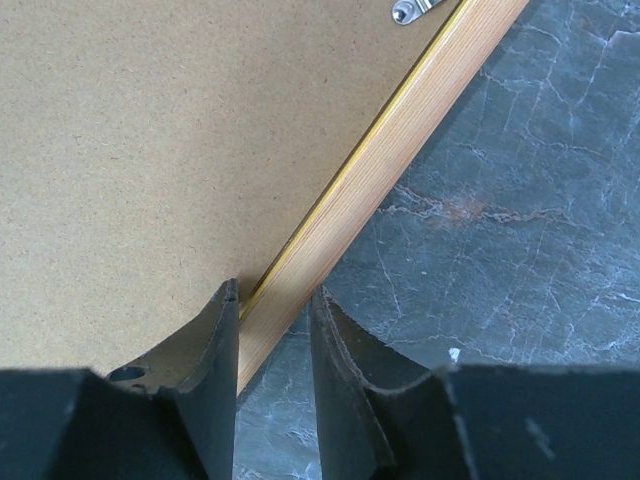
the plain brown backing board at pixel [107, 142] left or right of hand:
left
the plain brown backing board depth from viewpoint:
15.1 centimeters
